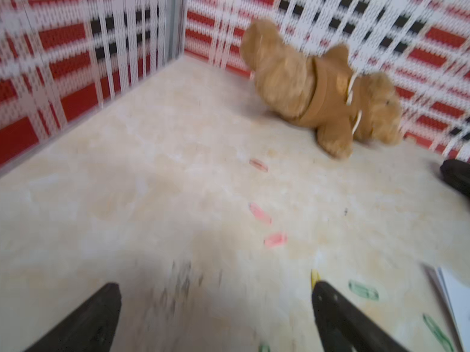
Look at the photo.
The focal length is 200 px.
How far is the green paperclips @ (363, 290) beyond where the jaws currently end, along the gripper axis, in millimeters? Something like 67 mm.
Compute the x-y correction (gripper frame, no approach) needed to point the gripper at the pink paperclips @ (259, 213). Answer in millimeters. Move the gripper 50 mm to the right and 49 mm down.
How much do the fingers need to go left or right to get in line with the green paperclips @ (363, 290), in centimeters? 14.4 cm to the right, roughly.
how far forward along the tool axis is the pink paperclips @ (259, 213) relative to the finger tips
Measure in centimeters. Around 12.5 cm to go.
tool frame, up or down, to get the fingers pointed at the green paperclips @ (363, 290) Move down.
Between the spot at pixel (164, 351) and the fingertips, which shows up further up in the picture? In the picture, the fingertips appear further up.
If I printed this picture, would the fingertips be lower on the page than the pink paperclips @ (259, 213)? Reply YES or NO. YES.
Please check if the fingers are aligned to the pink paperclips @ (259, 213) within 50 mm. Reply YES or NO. NO
